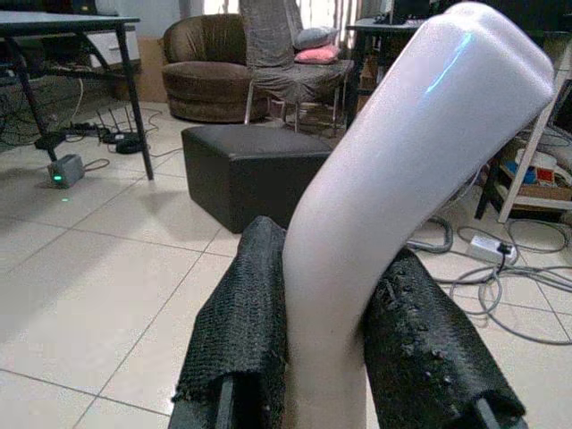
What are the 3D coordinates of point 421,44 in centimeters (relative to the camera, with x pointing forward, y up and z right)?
(6.5, 3.0, 2.4)

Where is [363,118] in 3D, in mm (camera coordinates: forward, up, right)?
(70, 18, 15)

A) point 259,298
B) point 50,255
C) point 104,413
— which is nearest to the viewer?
point 259,298

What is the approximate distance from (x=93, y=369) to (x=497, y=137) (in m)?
0.925

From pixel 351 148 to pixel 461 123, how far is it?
0.019 m

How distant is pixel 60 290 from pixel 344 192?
44.34 inches

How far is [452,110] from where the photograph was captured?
6.1cm

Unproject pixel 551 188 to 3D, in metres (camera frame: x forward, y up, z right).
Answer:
(1.287, 0.084, 0.940)

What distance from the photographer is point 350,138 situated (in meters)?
0.070

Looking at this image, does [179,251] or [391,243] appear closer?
[391,243]

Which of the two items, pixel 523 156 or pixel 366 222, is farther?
pixel 523 156

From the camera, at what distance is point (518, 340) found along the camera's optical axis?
879mm

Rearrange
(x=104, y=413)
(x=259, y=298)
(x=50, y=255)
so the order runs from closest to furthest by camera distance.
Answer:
(x=259, y=298) < (x=104, y=413) < (x=50, y=255)

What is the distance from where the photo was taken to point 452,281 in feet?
3.440

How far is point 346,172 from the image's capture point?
67 millimetres

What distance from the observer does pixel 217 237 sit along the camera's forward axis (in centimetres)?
122.1

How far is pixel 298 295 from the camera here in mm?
72

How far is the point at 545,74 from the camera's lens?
0.212ft

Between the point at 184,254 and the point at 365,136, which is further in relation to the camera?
the point at 184,254

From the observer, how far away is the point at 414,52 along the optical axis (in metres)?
0.066

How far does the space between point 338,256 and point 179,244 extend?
1.175 meters

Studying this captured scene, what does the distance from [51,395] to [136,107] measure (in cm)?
105.1

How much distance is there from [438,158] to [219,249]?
112.8 centimetres
